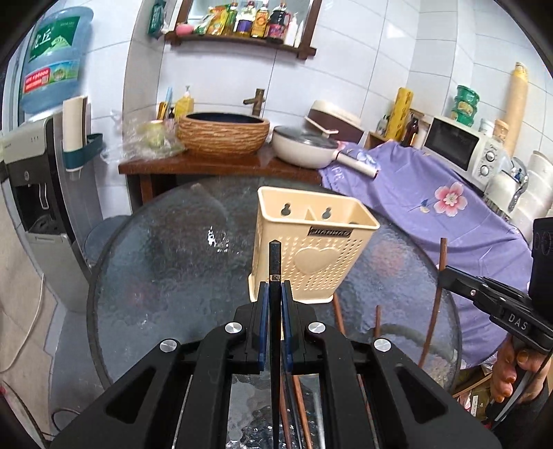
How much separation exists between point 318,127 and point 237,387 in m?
0.906

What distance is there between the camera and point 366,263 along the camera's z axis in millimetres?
429

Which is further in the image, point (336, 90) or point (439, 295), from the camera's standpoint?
point (336, 90)

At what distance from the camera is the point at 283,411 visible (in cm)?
17.6

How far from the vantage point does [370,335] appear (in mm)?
285

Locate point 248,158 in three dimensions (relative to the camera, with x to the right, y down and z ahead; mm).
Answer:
(-111, -298, 813)

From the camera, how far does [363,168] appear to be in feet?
2.527

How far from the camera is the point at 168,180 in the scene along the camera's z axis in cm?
80.9

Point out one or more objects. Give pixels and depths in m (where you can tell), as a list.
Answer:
- round textured-glass bench (166, 263)
- heart relief (316, 260): 0.254 m

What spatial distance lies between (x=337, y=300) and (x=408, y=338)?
0.513 ft

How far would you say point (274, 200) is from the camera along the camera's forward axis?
0.270m

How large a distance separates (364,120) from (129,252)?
139.1 cm

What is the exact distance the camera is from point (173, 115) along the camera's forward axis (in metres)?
0.819

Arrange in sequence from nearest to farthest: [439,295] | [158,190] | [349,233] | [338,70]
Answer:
[439,295]
[349,233]
[158,190]
[338,70]

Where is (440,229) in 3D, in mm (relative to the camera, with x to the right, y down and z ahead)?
(642, -13, 647)

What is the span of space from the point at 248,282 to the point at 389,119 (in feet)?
4.346

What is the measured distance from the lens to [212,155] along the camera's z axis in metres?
0.742

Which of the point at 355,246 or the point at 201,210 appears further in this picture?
the point at 201,210
